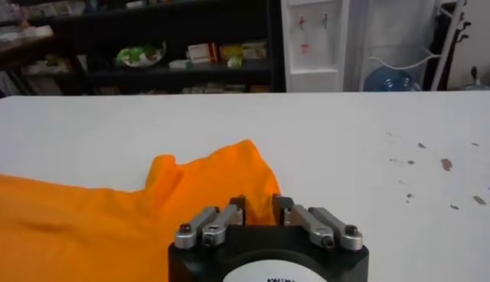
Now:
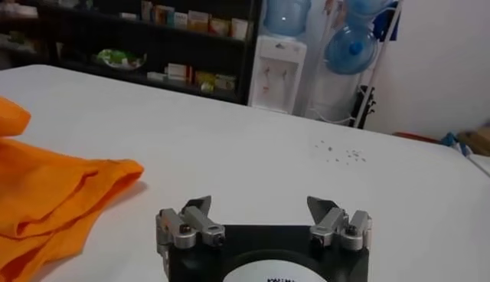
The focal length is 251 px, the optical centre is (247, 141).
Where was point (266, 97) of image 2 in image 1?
[307, 58]
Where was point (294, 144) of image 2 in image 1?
[358, 170]
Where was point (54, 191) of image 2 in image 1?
out of view
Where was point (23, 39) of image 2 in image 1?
[57, 60]
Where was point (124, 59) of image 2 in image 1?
[141, 55]
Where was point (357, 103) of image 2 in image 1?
[439, 31]
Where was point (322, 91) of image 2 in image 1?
[382, 29]
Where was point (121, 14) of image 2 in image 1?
[127, 5]
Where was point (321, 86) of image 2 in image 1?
[379, 23]
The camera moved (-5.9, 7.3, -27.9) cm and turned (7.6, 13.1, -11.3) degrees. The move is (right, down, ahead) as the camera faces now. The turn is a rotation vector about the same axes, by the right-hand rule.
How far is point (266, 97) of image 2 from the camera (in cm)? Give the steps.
In image 1: (307, 58)
Lens distortion: small
With the camera's turn undone = (307, 58) rotated by (-7.6, -13.1, 11.3) degrees = (259, 102)
Disparity in x = 259 − 266 = -7 px, too small to triangulate
Estimated depth ≈ 166.1 cm
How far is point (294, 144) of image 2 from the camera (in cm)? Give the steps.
In image 1: (358, 170)
Lens distortion: small
With the camera's turn undone = (358, 170) rotated by (-7.6, -13.1, 11.3) degrees = (287, 216)
Disparity in y = 216 − 144 = 72 px
Pixels from centre = 216 − 141 = 75 px
Depth = (focal length × move down − pixels from centre × move ahead) ÷ disparity = (251 × 7.3 − 75 × (-27.9)) ÷ 72 = (1832.3 − (-2092.5)) ÷ 72 = 3924.8 ÷ 72 = 54.5 cm
